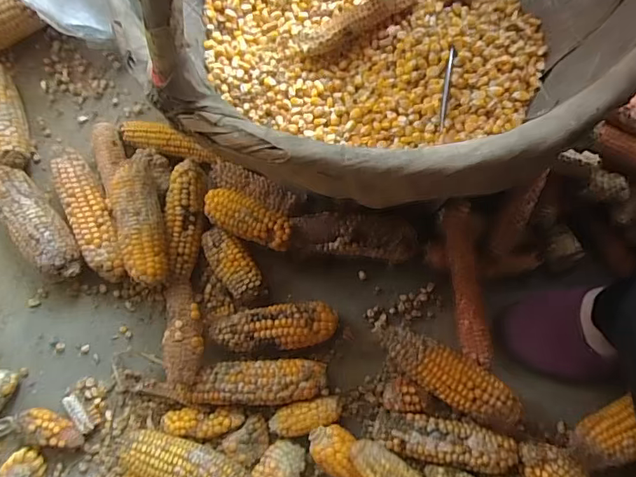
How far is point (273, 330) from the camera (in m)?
0.479
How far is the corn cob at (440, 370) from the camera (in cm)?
49.0
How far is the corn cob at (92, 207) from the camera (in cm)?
52.6
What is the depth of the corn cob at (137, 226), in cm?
48.6
